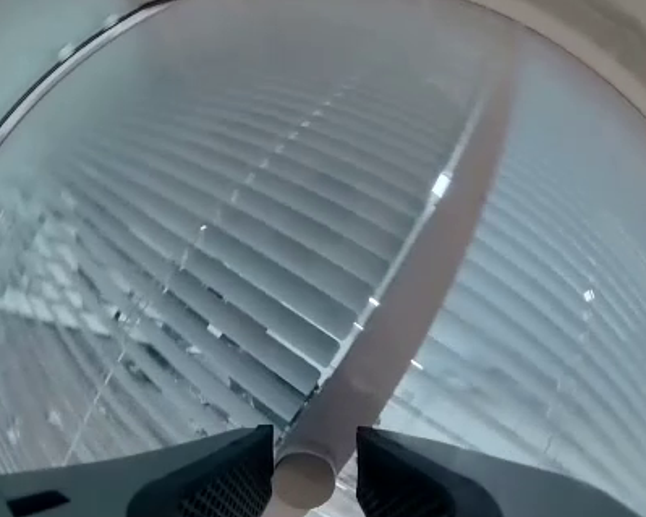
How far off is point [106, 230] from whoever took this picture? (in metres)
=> 0.194 metres
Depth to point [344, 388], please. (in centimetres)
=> 11.8 centimetres
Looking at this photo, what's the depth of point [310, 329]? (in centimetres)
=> 14.4 centimetres
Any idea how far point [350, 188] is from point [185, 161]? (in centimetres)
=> 16.8 centimetres
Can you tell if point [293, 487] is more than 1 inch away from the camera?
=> Yes
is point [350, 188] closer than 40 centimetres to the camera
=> Yes
